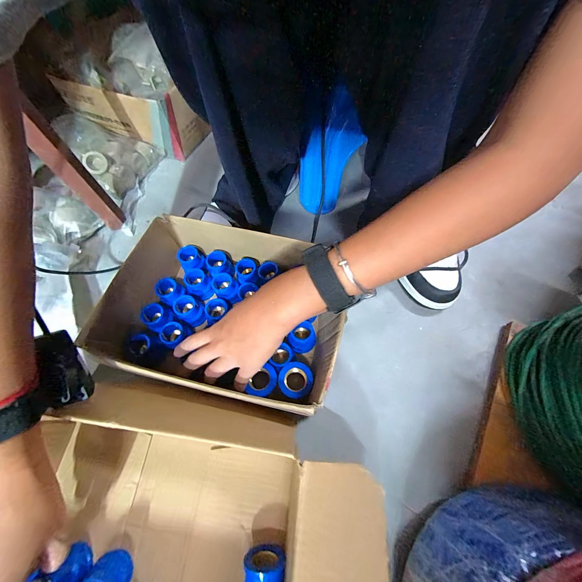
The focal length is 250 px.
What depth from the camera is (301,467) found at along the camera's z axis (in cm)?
21.2

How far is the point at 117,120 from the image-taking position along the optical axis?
555mm

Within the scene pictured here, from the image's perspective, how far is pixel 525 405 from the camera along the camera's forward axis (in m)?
0.303

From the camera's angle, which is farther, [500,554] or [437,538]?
[437,538]

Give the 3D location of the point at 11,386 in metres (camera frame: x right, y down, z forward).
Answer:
(-0.198, 0.067, 0.180)

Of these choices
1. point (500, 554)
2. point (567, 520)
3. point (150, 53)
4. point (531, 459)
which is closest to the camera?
point (500, 554)

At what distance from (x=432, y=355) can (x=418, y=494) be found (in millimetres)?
174

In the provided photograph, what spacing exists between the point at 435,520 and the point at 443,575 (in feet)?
0.158

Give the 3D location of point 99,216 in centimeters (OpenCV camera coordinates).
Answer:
(-34.7, -13.6, 46.2)

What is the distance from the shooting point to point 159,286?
1.249 feet

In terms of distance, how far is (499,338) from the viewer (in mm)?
383

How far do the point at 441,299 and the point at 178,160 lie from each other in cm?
60.5

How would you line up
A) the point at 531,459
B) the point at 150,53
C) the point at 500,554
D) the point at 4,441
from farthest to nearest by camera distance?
the point at 150,53, the point at 531,459, the point at 500,554, the point at 4,441

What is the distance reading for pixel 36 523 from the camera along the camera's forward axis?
0.661 feet

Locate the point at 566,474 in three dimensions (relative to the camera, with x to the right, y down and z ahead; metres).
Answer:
(0.282, 0.188, 0.261)

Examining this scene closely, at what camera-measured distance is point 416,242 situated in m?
0.197

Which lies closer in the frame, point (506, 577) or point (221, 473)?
point (506, 577)

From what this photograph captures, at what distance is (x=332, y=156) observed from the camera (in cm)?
40.8

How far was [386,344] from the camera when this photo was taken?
37.8 cm

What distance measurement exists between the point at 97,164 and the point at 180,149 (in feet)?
0.530

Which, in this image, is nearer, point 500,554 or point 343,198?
point 500,554

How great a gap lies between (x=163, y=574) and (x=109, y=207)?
0.518 meters

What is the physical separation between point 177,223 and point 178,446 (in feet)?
1.005
